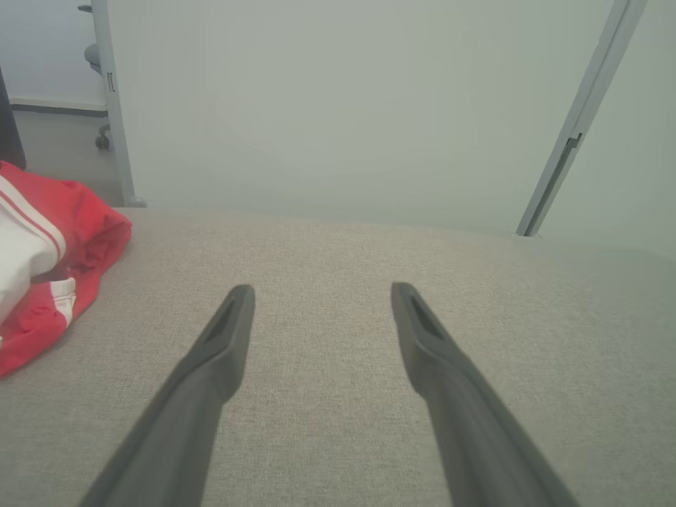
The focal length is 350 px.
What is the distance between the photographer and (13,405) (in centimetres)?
21.7

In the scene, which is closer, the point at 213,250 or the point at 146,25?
the point at 213,250

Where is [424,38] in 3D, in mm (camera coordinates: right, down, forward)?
(172, -425, 698)

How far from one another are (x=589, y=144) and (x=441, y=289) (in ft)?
2.371

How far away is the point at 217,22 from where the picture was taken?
0.658 metres

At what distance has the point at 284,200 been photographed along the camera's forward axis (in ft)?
2.800

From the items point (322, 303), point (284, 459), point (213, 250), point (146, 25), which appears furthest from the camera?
point (146, 25)

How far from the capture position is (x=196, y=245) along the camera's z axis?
1.360 ft

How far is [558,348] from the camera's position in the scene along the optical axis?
1.081ft

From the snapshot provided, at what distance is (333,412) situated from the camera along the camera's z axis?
245mm

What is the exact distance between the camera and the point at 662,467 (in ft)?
0.806

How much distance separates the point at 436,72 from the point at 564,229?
56.3 cm

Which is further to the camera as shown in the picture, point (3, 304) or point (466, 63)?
point (466, 63)

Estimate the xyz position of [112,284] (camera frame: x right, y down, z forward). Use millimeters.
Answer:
(-224, 30, 334)

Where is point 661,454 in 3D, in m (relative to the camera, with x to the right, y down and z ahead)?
(0.252, 0.156, 0.254)

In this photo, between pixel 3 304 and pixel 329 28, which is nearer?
pixel 3 304

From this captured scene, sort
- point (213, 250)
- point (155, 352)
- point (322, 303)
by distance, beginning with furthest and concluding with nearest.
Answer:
point (213, 250) → point (322, 303) → point (155, 352)

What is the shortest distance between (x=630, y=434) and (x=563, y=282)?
217 mm

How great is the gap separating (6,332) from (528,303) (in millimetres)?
488

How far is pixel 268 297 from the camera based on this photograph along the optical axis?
1.115 feet

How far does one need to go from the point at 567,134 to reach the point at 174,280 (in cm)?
90.1

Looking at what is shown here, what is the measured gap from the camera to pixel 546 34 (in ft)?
2.328

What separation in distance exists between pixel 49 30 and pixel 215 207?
259.2 cm
